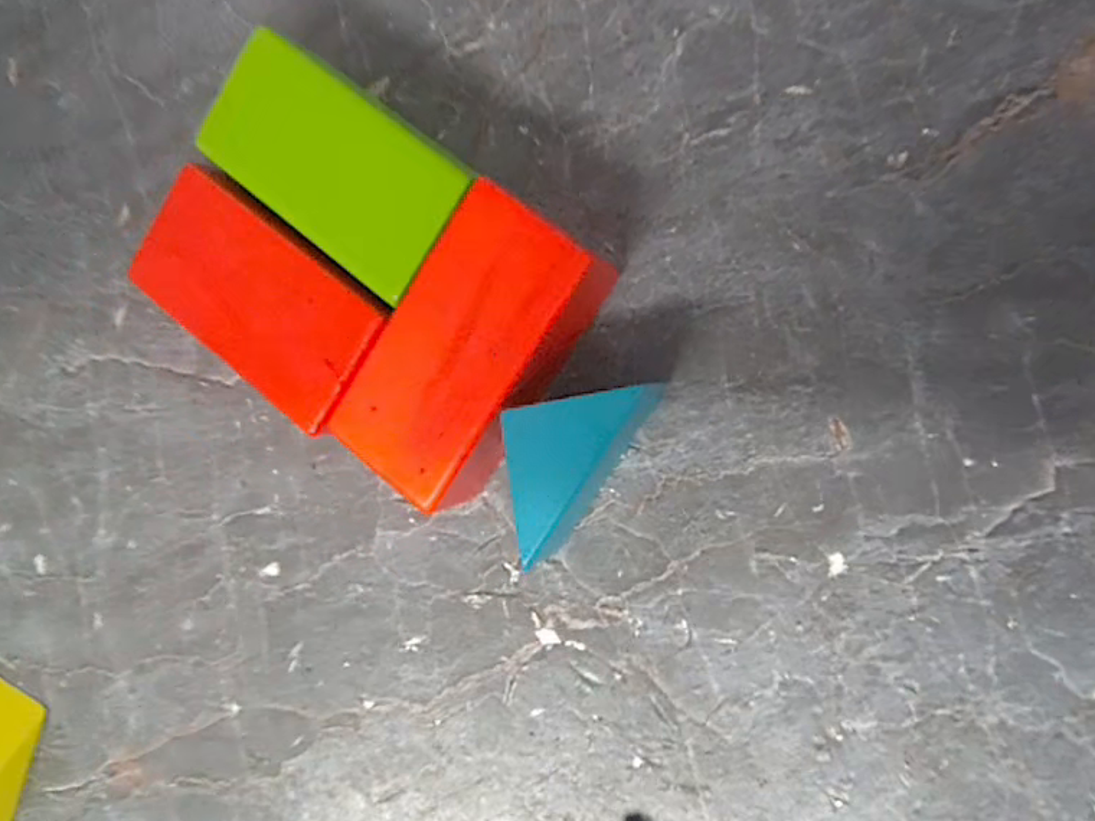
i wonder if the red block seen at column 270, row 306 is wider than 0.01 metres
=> Yes
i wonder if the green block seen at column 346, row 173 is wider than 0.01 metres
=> Yes
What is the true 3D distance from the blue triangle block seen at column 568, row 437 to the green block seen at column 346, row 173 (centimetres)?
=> ~7.0 centimetres
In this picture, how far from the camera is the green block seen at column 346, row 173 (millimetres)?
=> ~205 millimetres
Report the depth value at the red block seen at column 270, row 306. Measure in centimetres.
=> ~21.0 centimetres
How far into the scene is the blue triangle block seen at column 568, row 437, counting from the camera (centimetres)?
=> ~19.7 centimetres
